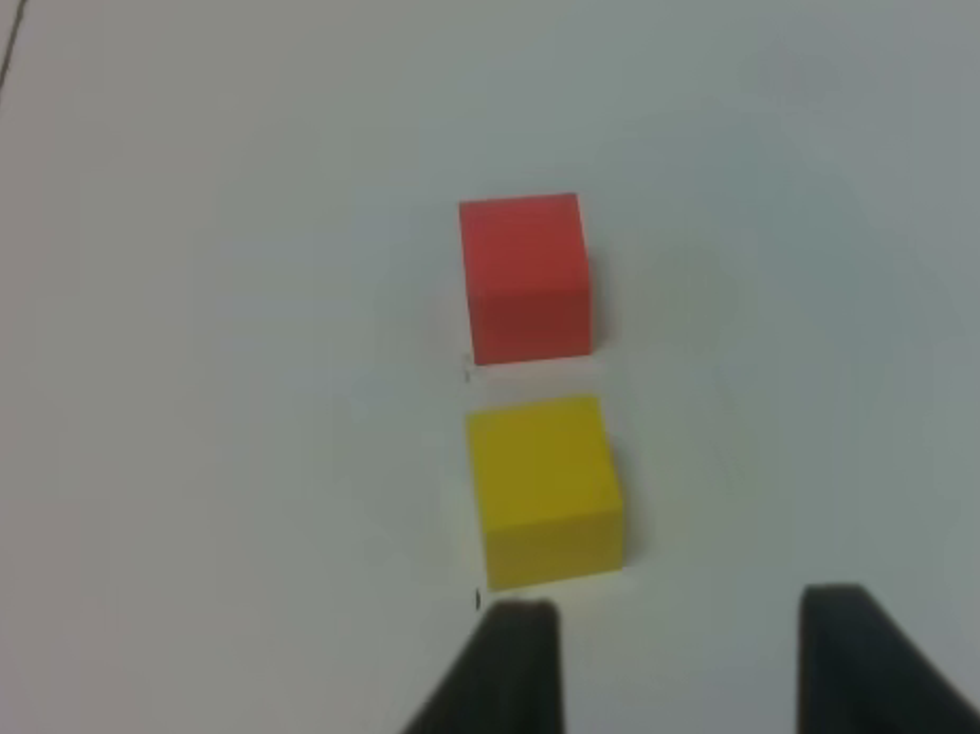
- Straight-line from the fingertips, is the red cube at column 523, row 276 at most 0.2 m away?
[A] No
[B] Yes
- [A] No
- To bring the red cube at column 523, row 276 over to the yellow cube at column 545, row 489, does the robot need to move it down or up in the image?
[A] down
[B] up
- [A] down
- Is 0.1 m of forward travel too little to carry the fingertips to the point where they line up with the yellow cube at column 545, row 489?
[A] No
[B] Yes
- [B] Yes
- Does the gripper lie to the right of the yellow cube at column 545, row 489 in the frame?
[A] No
[B] Yes
- [B] Yes
